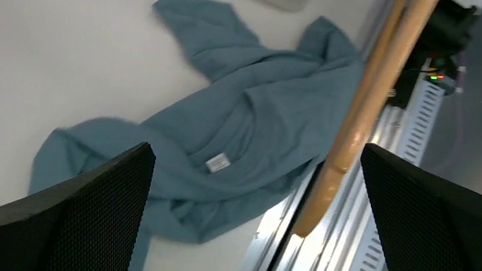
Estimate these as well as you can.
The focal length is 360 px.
Question: Measure the gap from the fingertips to the metal rail @ <334, 250>. (in centimeters) Roughly is fine.
Answer: About 39cm straight-line.

